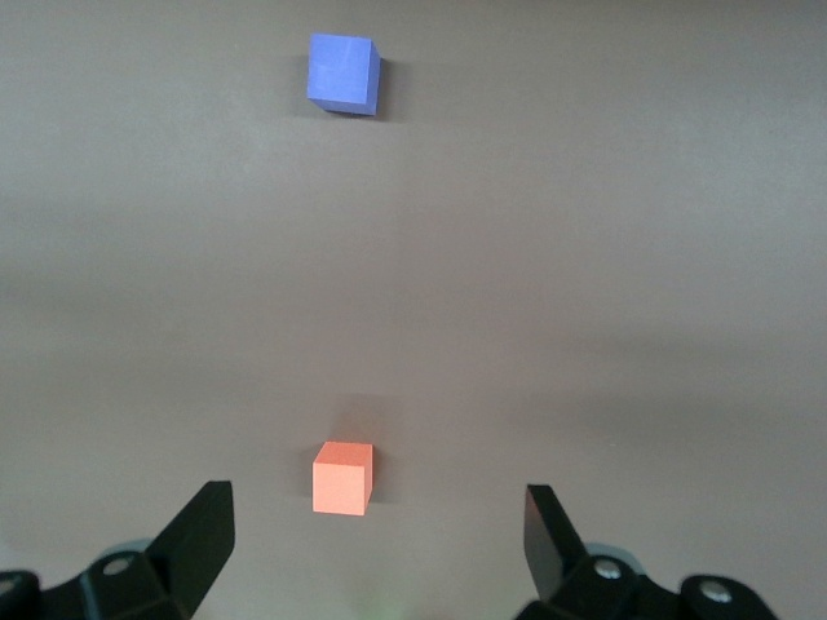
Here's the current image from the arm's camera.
### In pixel coordinates where y counts downward from the top row, which of the blue block at (343, 74) or the orange block at (343, 465) has the larger y value? Format: JSON
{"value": "the orange block"}

### Reading the picture as a north-up map, is the orange block at (343, 465) further north than the blue block at (343, 74)? Format: JSON
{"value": "no"}

### If you had to nudge the orange block at (343, 465) into the gripper's reach, which direction, left or right, in the camera frame would you nudge it? Format: JSON
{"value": "right"}

